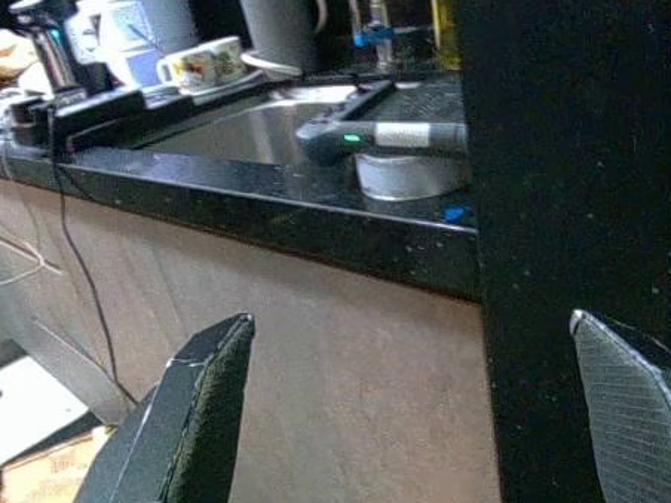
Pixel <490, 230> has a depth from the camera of 28.5 cm.
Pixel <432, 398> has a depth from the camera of 46.0 cm.
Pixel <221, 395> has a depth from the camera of 9.1 cm.
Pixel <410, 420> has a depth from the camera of 49.5 cm.
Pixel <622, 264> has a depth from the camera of 24.6 cm.
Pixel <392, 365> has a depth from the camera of 47.9 cm.
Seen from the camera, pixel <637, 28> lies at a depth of 20.4 cm.
